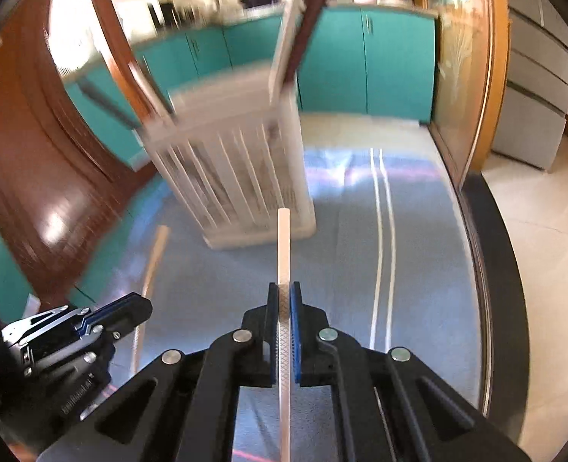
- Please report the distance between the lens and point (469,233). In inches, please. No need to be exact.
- Approx. 26 in
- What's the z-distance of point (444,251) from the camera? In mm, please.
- Approx. 192 mm
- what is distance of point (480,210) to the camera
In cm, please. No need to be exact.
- Approx. 71 cm
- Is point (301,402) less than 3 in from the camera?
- No
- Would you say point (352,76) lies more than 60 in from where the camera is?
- No
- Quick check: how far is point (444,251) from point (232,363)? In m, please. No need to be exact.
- Approx. 0.22 m
